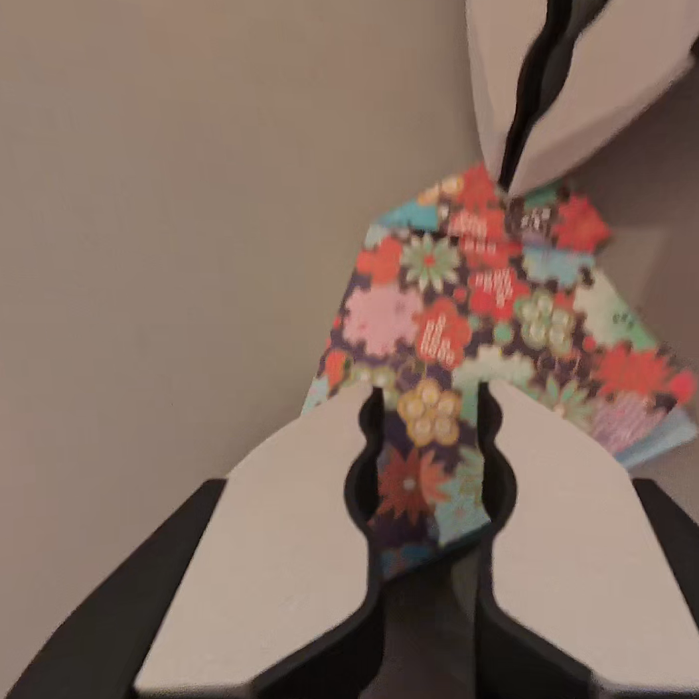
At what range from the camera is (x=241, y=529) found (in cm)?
8.4

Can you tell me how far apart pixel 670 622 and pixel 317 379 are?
0.120 meters

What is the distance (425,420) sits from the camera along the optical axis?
152 millimetres

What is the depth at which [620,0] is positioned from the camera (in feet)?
0.404

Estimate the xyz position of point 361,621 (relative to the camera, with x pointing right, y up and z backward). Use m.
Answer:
(0.002, -0.035, -0.066)

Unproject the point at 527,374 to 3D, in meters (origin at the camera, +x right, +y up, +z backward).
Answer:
(0.052, -0.008, -0.149)

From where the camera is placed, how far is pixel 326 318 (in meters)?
0.171

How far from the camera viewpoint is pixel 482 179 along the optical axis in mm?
172

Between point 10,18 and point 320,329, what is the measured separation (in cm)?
17.6

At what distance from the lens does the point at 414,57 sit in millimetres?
194

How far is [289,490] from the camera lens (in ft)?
0.300

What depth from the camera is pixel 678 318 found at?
0.468ft

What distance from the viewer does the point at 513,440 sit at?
9.7 centimetres

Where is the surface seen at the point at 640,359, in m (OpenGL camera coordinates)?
(0.083, -0.003, -0.141)
